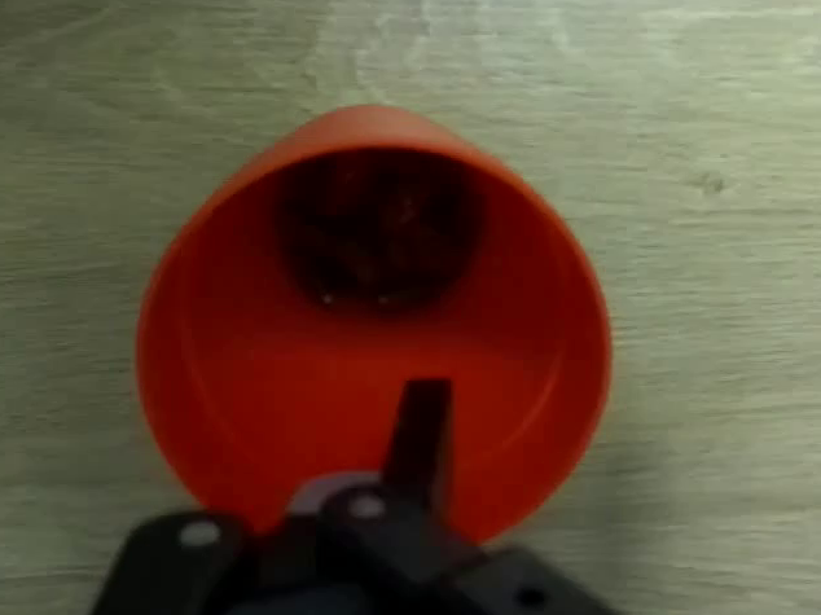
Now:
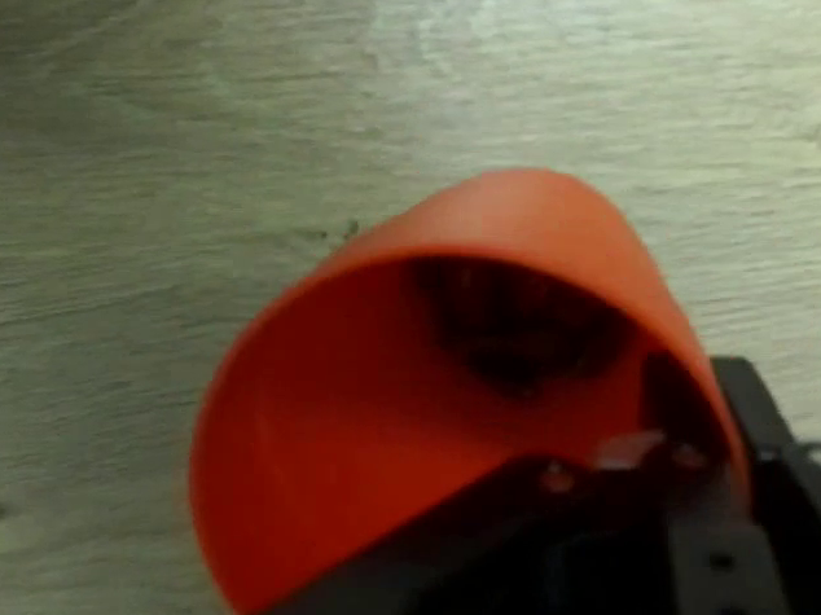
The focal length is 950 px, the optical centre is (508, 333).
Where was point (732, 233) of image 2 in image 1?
[622, 261]
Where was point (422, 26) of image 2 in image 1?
[359, 55]
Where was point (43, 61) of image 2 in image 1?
[10, 54]
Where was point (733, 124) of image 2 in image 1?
[631, 166]
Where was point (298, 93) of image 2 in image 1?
[242, 104]
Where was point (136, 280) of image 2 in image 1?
[82, 257]
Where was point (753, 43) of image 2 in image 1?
[653, 97]
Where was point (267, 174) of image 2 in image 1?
[209, 173]
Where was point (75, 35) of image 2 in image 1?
[41, 34]
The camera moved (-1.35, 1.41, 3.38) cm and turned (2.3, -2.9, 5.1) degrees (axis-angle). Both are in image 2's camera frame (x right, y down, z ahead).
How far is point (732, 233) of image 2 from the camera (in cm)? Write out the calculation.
Same point in image 1: (622, 261)
Lens distortion: small
Without the rotation = (622, 261) rotated by (-2.3, 2.9, -5.1) degrees = (666, 287)
Disparity in x = 666 - 732 = -66 px
Pixels from centre = 666 - 508 = 158 px
Depth = (focal length × move right - pixels from centre × move ahead) / disparity = (950 × (-1.35) - 158 × 3.38) / (-66) = (-1282.5 - 534.04) / (-66) = -1816.54 / (-66) = 27.5 cm
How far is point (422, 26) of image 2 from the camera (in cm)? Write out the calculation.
Same point in image 1: (359, 55)
Lens distortion: small
Without the rotation = (359, 55) rotated by (-2.3, 2.9, -5.1) degrees = (387, 110)
Disparity in y = 110 - 26 = 84 px
Pixels from centre = 110 - 333 = -223 px
Depth = (focal length × move down - pixels from centre × move ahead) / disparity = (950 × 1.41 - (-223) × 3.38) / 84 = (1339.5 - (-753.74)) / 84 = 2093.24 / 84 = 24.9 cm
